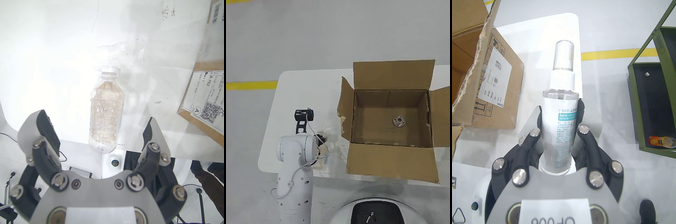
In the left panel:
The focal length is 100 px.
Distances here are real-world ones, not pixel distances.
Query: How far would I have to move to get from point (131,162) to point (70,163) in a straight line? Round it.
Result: 32 inches
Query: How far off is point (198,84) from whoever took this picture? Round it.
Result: 8 inches
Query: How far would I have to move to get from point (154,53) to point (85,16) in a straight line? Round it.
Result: 6 inches
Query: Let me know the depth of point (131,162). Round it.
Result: 29 inches
